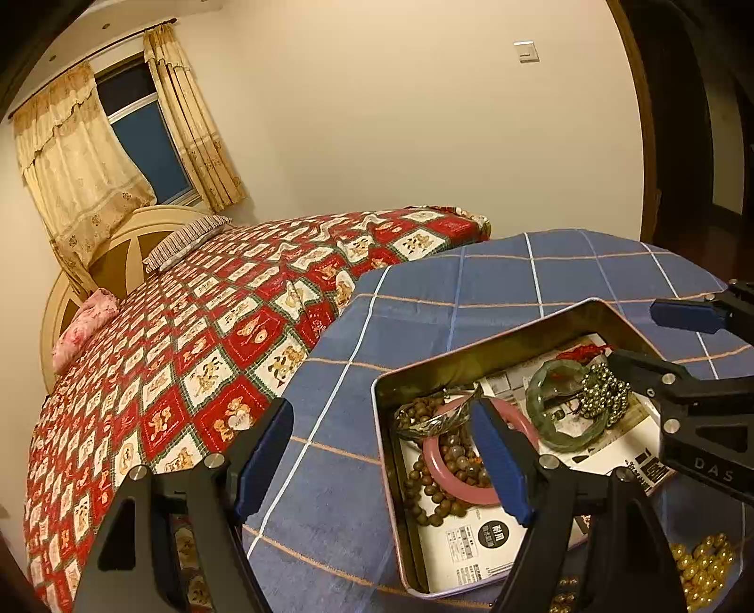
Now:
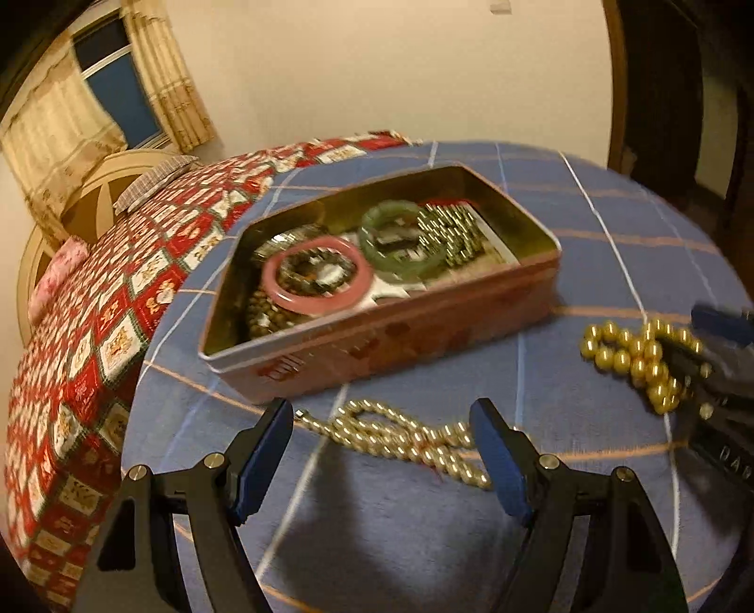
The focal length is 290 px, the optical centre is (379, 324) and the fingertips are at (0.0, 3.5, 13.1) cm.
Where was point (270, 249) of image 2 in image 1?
[433, 426]
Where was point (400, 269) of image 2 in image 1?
[569, 442]
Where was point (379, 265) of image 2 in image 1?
[547, 436]
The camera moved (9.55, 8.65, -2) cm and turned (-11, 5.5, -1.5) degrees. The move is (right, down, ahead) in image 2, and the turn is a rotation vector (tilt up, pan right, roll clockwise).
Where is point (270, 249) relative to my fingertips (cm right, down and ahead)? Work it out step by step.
Same point in image 1: (433, 426)
Lens distortion: too large to triangulate
Depth ≈ 20.2 cm
Right of the camera ≈ -8.2 cm
Down from the camera ≈ -5.7 cm
Offset = (right, down, depth) − fingertips = (-8.2, -5.7, 20.2) − (0.0, 3.5, 13.1) = (-8.2, -9.2, 7.1) cm
Between the fingers? no
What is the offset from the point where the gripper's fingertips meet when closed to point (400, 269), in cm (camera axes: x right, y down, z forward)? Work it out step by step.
Same point in image 1: (569, 442)
Lens distortion: too large to triangulate
Depth ≈ 19.2 cm
Right of the camera = (x − centre x) × depth / focal length = (400 − 379) × 19.2 / 290 = 1.4 cm
Down from the camera = (y − centre y) × depth / focal length = (269 − 324) × 19.2 / 290 = -3.6 cm
Offset = (right, down, depth) − fingertips = (1.4, -3.6, 19.2) − (0.0, 3.5, 13.1) = (1.4, -7.1, 6.1) cm
Between the fingers? no
